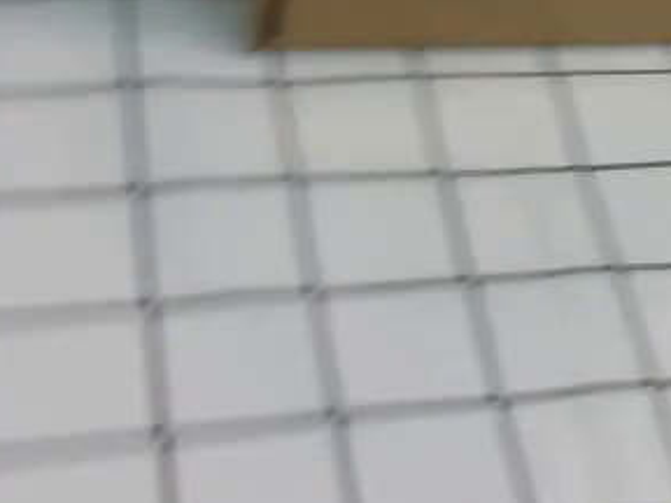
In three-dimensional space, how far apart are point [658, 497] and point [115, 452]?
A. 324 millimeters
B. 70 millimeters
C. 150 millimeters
C
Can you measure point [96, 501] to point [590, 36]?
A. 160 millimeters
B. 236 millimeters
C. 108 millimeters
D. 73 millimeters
B
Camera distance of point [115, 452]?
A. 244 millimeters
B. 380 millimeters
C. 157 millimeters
B
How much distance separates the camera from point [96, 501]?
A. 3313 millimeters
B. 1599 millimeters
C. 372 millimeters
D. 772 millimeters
C
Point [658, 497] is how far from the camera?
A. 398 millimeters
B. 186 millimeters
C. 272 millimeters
A
